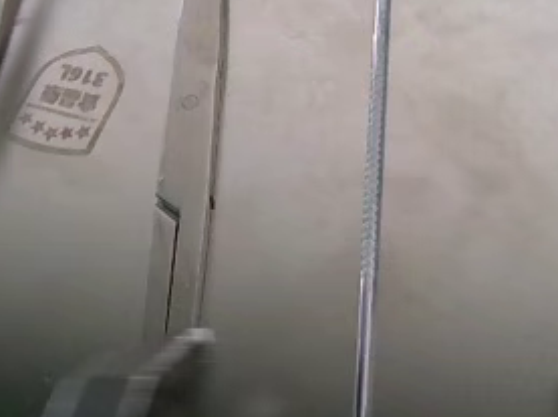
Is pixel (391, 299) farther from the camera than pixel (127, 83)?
no
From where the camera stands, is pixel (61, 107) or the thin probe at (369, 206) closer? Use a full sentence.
Between pixel (61, 107) and the thin probe at (369, 206), the one more in the foreground is the thin probe at (369, 206).
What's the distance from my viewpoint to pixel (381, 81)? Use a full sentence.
Pixel (381, 81) sits 5.5 in from the camera.
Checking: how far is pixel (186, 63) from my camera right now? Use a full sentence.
By my estimate, pixel (186, 63) is 5.6 in from the camera.
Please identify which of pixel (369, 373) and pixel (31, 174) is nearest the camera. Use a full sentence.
Of pixel (369, 373) and pixel (31, 174), the camera is closer to pixel (369, 373).
